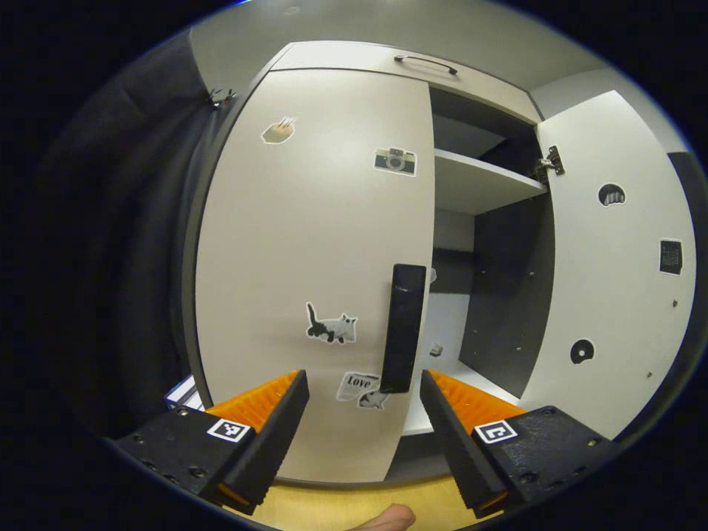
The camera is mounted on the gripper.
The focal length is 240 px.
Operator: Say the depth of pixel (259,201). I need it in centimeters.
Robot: Around 22 cm.
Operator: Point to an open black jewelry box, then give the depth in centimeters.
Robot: The camera can't see the open black jewelry box from here.
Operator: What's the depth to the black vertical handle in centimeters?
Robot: Depth: 20 cm.
